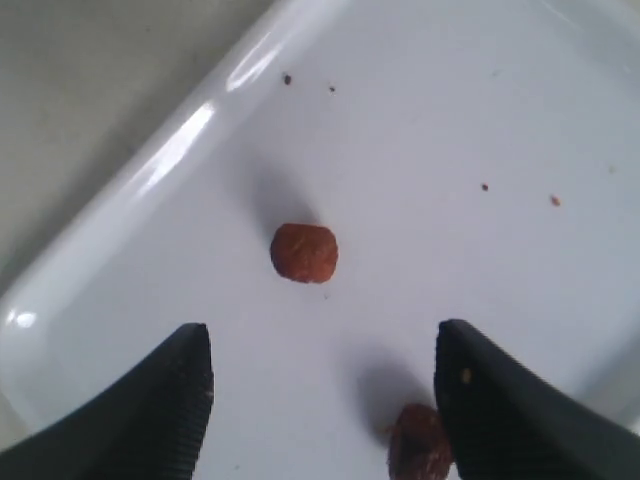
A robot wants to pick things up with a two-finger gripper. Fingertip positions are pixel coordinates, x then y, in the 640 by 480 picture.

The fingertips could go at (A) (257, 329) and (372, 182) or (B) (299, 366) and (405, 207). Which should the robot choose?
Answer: A

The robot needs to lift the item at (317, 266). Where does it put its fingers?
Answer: [[306, 308], [312, 197]]

